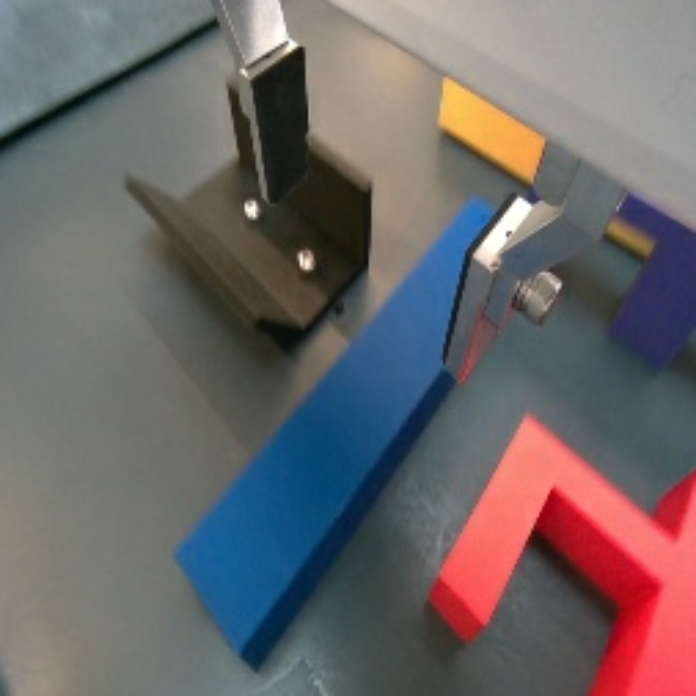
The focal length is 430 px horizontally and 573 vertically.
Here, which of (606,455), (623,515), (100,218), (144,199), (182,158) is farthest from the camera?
(182,158)

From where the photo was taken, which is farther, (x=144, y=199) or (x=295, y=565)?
(x=144, y=199)

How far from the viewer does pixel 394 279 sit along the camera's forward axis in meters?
0.261

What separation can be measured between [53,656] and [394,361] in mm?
168

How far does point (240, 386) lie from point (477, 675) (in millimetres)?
148

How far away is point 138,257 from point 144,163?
75mm

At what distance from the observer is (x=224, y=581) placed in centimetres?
15.0

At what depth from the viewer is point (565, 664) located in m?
0.171

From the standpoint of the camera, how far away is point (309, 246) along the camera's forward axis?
26.5cm

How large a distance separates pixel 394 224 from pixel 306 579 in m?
0.180

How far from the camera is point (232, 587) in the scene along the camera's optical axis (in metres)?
0.149

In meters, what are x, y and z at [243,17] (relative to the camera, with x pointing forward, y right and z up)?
(0.124, -0.031, 0.073)

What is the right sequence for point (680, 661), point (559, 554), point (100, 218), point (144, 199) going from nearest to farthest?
point (680, 661)
point (559, 554)
point (144, 199)
point (100, 218)

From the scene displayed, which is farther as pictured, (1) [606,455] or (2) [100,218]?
(2) [100,218]

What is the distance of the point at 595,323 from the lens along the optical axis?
246 mm

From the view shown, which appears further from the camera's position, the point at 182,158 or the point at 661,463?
the point at 182,158

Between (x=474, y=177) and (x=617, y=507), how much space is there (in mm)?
194

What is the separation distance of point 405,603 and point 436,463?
0.168ft

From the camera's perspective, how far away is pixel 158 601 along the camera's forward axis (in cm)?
18.1

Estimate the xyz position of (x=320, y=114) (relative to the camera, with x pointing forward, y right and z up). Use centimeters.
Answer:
(34.0, -2.2, 14.0)

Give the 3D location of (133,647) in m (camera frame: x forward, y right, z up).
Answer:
(0.173, -0.088, -0.092)

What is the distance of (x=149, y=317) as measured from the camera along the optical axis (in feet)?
0.815

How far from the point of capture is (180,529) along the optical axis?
0.637 feet
